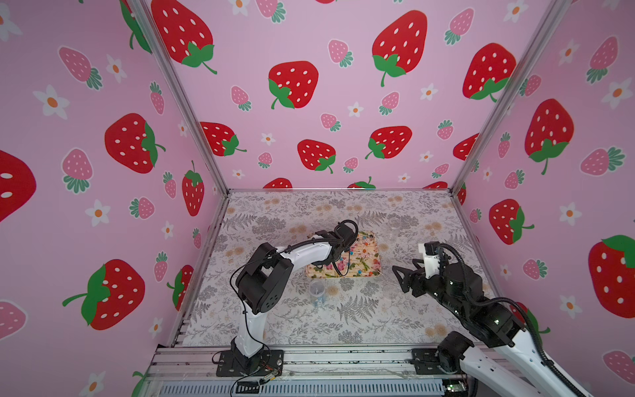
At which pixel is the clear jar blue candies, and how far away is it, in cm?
(318, 295), 79.1 cm
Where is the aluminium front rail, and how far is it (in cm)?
(173, 371), 74.3 cm
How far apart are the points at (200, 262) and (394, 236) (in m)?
0.842
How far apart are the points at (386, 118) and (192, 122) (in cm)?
76.9
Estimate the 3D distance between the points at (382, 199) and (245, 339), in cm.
86.6
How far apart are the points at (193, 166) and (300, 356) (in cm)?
83.9
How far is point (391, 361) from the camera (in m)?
0.770
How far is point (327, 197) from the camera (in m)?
1.214
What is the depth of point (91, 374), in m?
0.569
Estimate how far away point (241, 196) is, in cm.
121.5
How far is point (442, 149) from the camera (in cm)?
109.7
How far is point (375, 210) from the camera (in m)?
1.159
